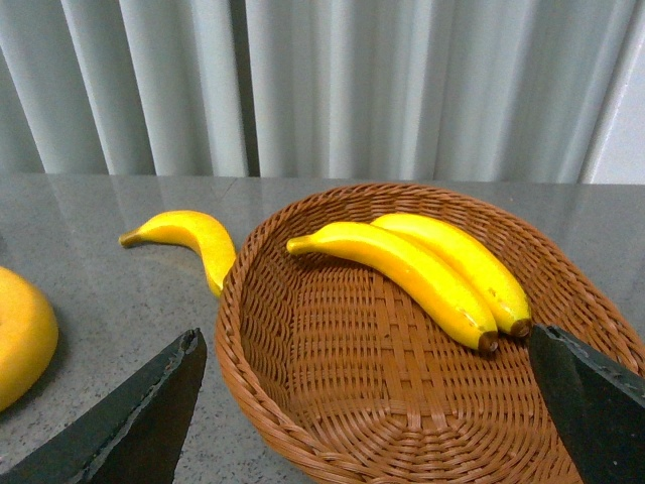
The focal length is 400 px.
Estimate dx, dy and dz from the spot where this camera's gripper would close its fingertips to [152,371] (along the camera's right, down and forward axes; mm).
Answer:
(-42, 3, -20)

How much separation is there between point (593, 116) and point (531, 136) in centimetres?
8.4

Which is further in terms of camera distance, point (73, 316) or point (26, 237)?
point (26, 237)

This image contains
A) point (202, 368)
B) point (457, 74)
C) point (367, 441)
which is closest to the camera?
point (202, 368)

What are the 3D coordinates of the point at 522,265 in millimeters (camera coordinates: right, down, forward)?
(169, 16, 339)

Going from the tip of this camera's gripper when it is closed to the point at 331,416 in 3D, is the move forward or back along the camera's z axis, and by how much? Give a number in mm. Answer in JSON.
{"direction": "forward", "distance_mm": 148}

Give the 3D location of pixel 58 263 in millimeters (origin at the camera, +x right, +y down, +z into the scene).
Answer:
(-283, 18, 426)

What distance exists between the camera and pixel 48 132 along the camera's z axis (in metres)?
0.64

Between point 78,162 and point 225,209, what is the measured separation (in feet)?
1.07

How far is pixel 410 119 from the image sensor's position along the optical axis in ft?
1.99

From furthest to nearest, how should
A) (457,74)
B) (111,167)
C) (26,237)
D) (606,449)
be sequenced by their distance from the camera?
(111,167) → (457,74) → (26,237) → (606,449)

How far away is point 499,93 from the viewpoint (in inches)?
22.98

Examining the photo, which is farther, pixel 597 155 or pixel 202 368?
pixel 597 155

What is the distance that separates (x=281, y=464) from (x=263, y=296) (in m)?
0.12

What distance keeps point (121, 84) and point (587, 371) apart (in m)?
0.70

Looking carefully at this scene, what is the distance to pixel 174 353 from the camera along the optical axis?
0.282 feet

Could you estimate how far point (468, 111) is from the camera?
61.0cm

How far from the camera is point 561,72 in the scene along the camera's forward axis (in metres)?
0.57

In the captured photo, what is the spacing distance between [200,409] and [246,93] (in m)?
0.48

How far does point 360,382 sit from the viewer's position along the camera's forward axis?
0.27 metres

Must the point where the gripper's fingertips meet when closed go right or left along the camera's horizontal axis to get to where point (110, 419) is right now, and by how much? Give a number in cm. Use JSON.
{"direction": "left", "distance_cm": 4.4}

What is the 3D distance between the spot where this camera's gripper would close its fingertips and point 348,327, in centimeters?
22.6

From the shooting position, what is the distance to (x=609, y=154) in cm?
60.2

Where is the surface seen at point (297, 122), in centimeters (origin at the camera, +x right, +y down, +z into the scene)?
(-4.1, -19.9, 64.3)

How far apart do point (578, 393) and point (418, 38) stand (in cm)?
56.7

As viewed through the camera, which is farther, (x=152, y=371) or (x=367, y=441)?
(x=367, y=441)

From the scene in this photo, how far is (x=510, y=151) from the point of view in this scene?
632mm
